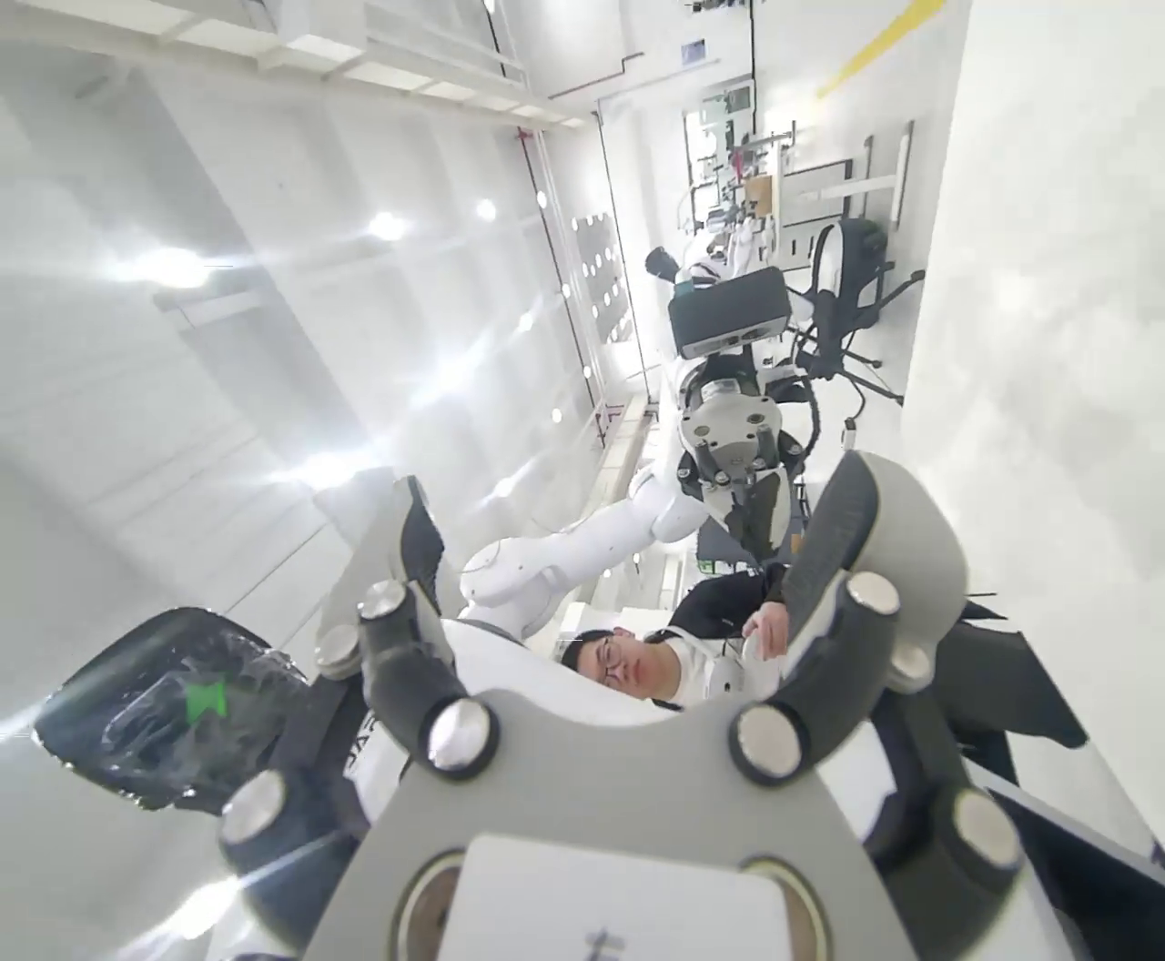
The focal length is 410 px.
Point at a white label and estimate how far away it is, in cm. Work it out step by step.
Position in the image: (528, 899)
Edge pixels: (455, 898), (783, 898)
Size in pixels = 783 - 455 = 328 px
True size ≈ 3.7 cm
Depth = focal length · true size / size in pixels = 410 · 3.7 / 328 = 4.6 cm
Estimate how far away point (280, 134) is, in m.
4.03
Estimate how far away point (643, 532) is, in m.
0.61
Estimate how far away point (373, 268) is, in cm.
464.6
